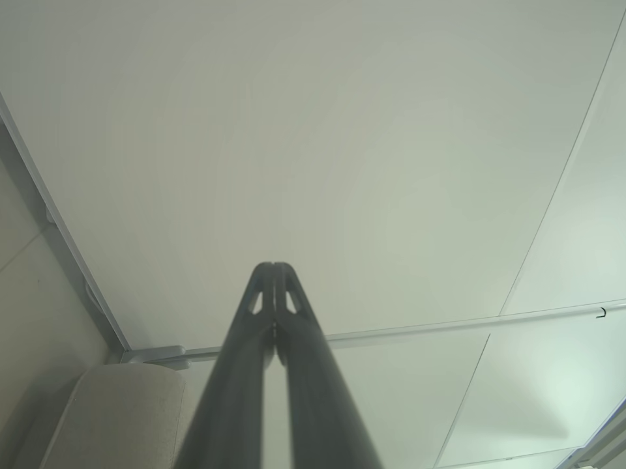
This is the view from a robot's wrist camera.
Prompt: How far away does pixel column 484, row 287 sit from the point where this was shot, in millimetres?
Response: The camera is 976 mm from pixel column 484, row 287.

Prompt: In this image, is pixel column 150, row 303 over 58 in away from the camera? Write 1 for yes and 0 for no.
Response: 0

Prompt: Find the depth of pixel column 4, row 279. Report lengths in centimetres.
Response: Roughly 57.4 cm from the viewpoint.

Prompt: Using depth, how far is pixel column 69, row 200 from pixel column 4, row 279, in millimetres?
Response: Close to 210 mm.

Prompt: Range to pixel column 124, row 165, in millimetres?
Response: Maybe 621 mm.

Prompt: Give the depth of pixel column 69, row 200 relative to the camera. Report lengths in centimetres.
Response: 63.3 cm or so.

